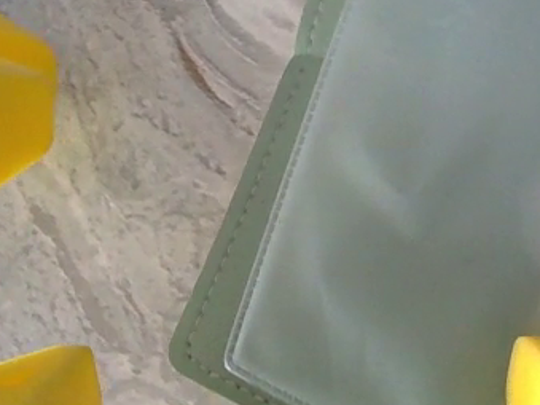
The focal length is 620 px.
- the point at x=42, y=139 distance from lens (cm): 11.6
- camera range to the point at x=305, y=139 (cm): 12.1
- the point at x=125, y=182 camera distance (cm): 14.9
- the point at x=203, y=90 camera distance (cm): 13.9
